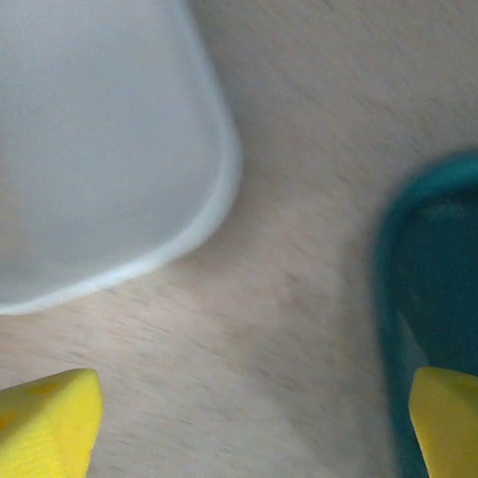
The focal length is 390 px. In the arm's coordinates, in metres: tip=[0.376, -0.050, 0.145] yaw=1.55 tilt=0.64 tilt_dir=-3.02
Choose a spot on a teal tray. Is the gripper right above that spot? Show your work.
Teal tray: at (470, 254)
Where the gripper would land: (280, 344)
Offset right in the image: about 0.109 m
Offset up in the image: about 0.048 m
Image right, in the arm's axes = (cos(yaw), sin(yaw)) = (cos(1.55), sin(1.55)) = (0.021, 1.000)
Image up, in the arm's axes = (-sin(yaw), cos(yaw)) = (-1.000, 0.021)
Move = offset right * image right + offset up * image up = 0.109 * (0.021, 1.000) + 0.048 * (-1.000, 0.021) = (-0.046, 0.110) m
Target = tip + move = (0.376, -0.050) + (-0.046, 0.110) = (0.330, 0.060) m
Length of the move = sqrt((-0.046)^2 + 0.110^2) = 0.119 m
Lined up (within 0.02 m)? 0.119 >= 0.02, so no
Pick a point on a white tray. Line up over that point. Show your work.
White tray: at (85, 161)
Where the gripper would land: (280, 344)
Offset right in the image: about -0.122 m
Offset up in the image: about 0.114 m
Image right, in the arm's axes = (cos(yaw), sin(yaw)) = (cos(1.55), sin(1.55)) = (0.021, 1.000)
Image up, in the arm's axes = (-sin(yaw), cos(yaw)) = (-1.000, 0.021)
Move = offset right * image right + offset up * image up = -0.122 * (0.021, 1.000) + 0.114 * (-1.000, 0.021) = (-0.117, -0.120) m
Target = tip + move = (0.376, -0.050) + (-0.117, -0.120) = (0.259, -0.170) m
Length of the move = sqrt((-0.117)^2 + (-0.120)^2) = 0.168 m
Lined up to begin with (within 0.02 m)? 0.168 >= 0.02, so no
